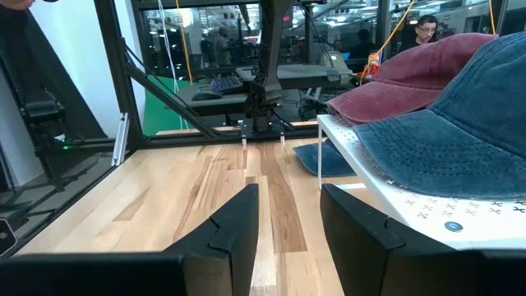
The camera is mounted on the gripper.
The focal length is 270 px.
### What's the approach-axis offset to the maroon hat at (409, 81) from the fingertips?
26 cm

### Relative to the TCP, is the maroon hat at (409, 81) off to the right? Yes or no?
Yes

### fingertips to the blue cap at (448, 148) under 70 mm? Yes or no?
No

